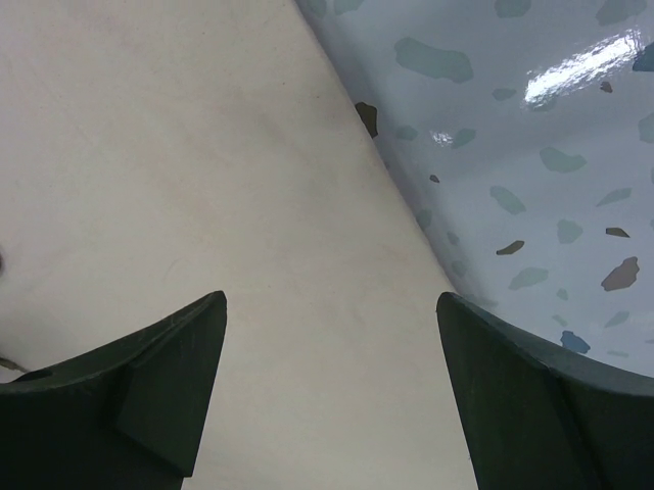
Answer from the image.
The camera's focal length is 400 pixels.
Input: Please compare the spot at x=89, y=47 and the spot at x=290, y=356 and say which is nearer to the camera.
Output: spot at x=89, y=47
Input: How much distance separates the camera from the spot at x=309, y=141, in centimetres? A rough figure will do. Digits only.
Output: 19
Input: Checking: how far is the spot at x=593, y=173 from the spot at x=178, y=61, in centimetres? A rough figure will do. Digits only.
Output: 19
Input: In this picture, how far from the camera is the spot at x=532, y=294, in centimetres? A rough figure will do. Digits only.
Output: 21
